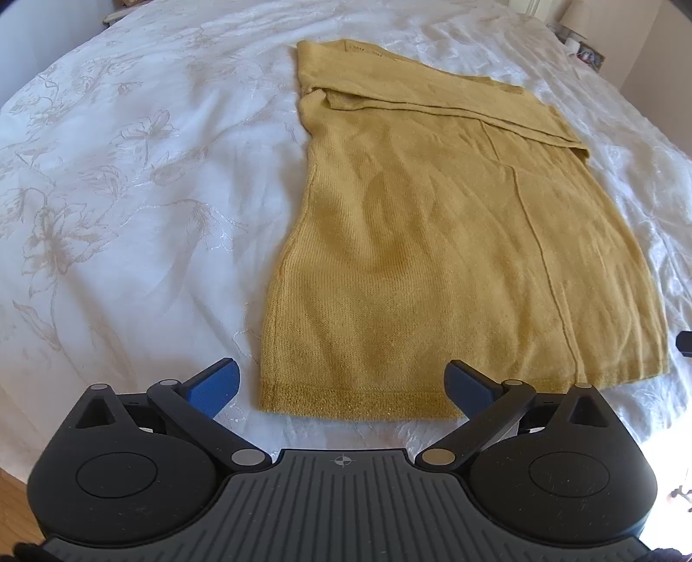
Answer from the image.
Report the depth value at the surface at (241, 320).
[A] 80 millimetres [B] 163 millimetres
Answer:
[B]
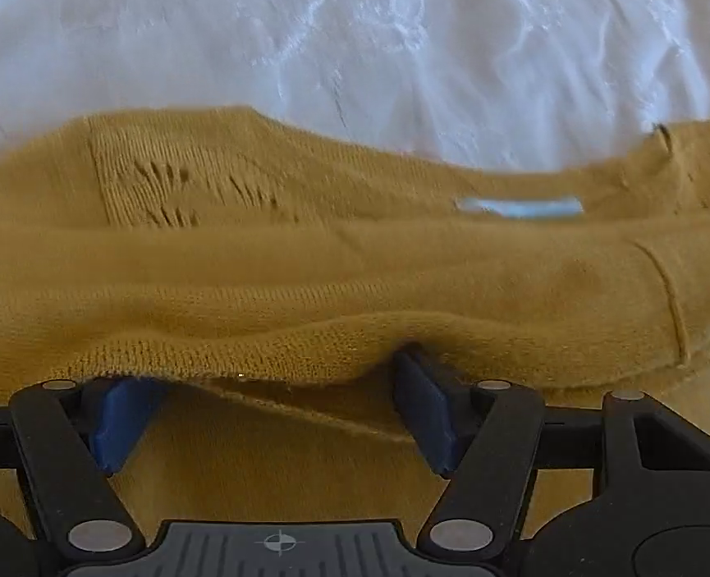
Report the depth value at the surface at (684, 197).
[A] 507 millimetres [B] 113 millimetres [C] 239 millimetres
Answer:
[C]
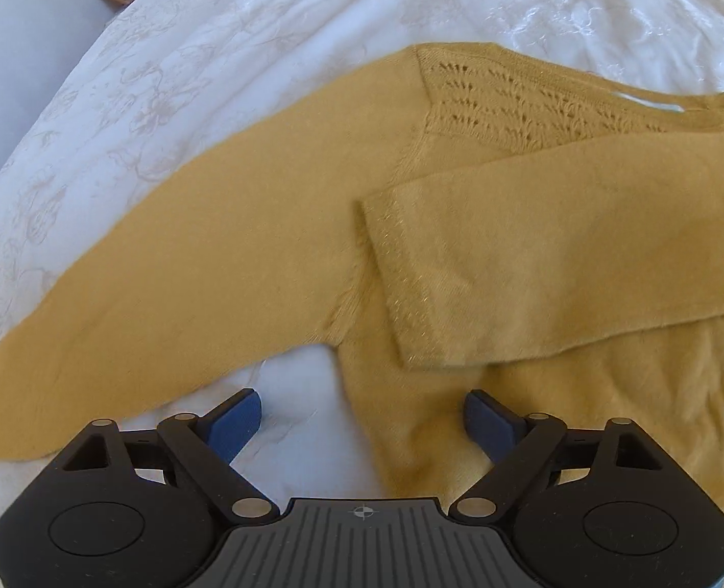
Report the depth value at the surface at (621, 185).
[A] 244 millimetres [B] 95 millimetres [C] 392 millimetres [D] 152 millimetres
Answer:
[D]
